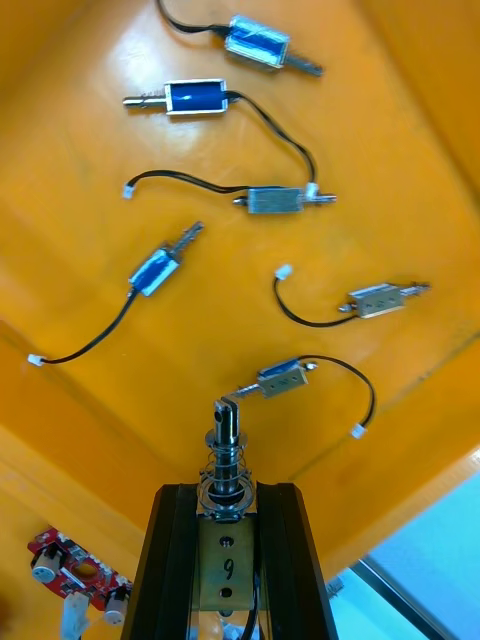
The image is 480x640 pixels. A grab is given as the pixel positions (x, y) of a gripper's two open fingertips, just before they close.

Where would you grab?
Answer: [[280, 231], [281, 165]]

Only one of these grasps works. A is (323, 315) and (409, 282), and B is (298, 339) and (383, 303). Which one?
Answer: A

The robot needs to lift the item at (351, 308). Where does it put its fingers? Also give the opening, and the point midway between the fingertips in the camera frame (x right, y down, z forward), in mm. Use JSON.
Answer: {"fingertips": [[361, 272], [371, 324]], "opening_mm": 37, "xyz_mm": [87, -7, 251]}

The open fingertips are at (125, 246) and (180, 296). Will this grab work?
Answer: Yes

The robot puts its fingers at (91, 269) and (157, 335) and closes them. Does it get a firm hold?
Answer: Yes

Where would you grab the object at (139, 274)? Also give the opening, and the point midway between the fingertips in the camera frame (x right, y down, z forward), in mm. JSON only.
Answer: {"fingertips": [[108, 271], [156, 313]], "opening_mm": 37, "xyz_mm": [-58, -10, 233]}

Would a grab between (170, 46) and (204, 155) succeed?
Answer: Yes

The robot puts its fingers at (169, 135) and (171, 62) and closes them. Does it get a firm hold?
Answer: Yes

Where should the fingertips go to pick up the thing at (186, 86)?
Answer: [[183, 61], [186, 138]]

